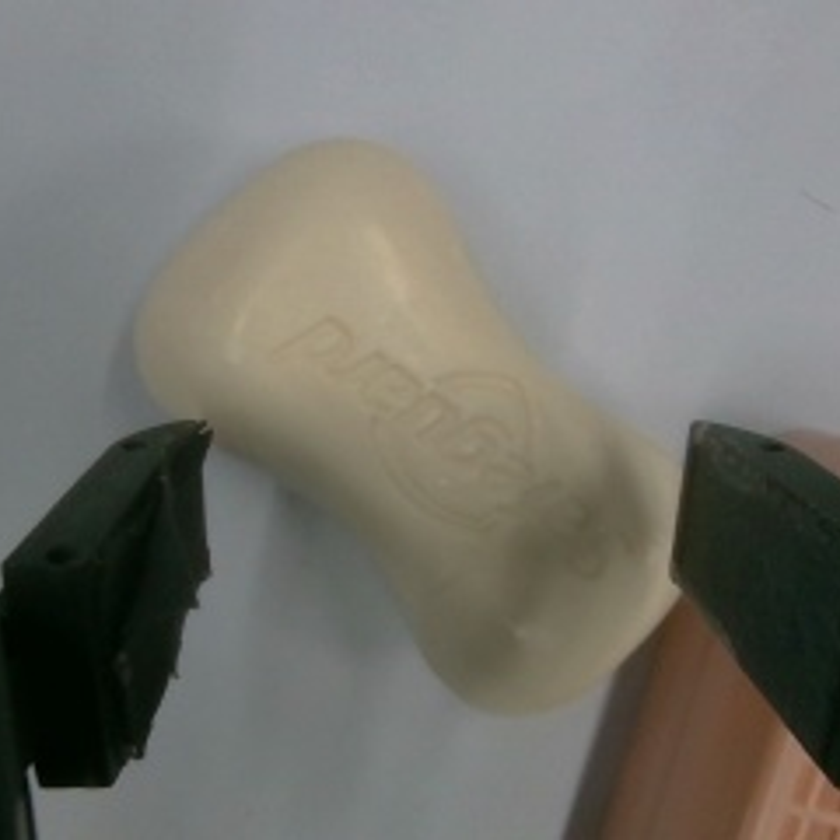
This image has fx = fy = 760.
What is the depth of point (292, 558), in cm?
13.8
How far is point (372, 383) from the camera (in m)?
0.118
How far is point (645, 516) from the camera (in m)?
0.124
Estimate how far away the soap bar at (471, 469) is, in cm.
12.5
